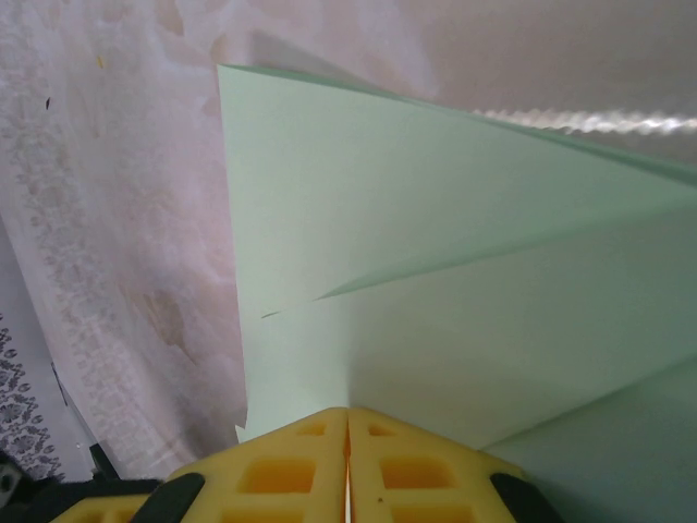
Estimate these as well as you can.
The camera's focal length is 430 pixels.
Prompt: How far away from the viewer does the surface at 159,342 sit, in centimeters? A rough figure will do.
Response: approx. 18 cm

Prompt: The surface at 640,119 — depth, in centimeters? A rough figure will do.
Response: approx. 4 cm

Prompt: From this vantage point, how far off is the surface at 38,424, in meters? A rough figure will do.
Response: approx. 0.61 m

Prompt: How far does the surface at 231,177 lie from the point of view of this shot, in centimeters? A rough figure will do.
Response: approx. 10 cm

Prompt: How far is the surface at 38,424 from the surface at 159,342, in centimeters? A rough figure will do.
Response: approx. 60 cm

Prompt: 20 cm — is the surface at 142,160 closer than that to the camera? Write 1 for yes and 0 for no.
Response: 1

